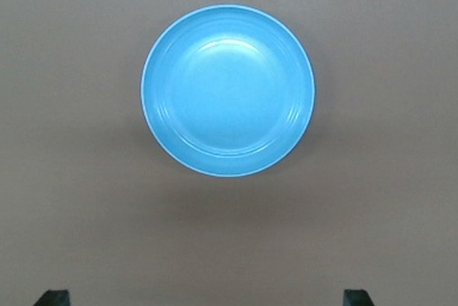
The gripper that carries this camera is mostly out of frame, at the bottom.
fingertip approach offset of the blue plate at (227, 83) ... 39 centimeters
